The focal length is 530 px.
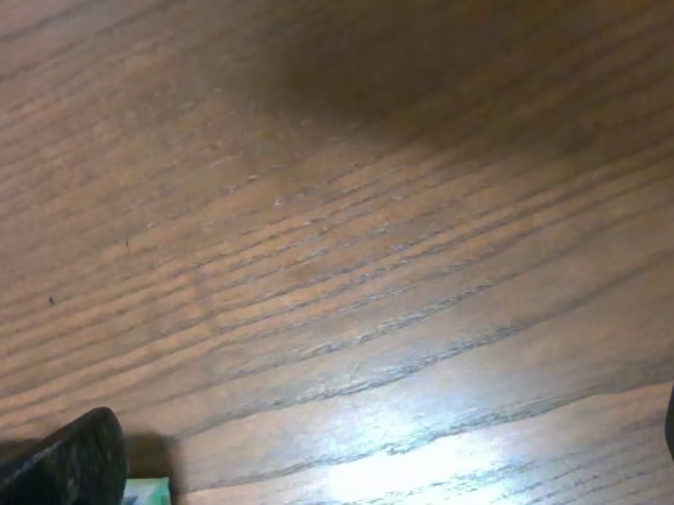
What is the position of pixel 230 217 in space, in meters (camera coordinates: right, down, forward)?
(-0.037, -0.013, 0.193)

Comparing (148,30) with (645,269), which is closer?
(645,269)

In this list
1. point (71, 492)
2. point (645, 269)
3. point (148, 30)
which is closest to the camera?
point (71, 492)

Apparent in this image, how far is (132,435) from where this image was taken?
20.8 centimetres

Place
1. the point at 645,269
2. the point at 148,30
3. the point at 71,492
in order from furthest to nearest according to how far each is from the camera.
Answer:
the point at 148,30 > the point at 645,269 > the point at 71,492

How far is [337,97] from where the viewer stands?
18.3cm

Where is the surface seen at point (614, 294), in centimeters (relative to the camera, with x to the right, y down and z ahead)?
(9.4, 1.4, 17.3)

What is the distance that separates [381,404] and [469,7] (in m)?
0.140

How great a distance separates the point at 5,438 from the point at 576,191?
233 mm

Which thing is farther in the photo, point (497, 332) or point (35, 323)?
point (35, 323)

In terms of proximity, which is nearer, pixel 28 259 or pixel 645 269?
pixel 645 269

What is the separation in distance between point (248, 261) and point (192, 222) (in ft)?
0.081

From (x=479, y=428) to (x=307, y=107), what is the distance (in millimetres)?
128

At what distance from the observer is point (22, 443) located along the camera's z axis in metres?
0.216

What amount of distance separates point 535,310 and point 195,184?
127 millimetres

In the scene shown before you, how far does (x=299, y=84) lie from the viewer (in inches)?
7.26

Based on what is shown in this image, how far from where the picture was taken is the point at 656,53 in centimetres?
16.4

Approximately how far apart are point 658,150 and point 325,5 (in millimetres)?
121

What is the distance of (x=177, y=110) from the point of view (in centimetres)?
19.2

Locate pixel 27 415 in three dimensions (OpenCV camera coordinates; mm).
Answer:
(-119, 63, 214)

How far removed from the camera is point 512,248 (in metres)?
0.178

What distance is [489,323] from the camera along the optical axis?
0.595 feet

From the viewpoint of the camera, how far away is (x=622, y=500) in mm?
179
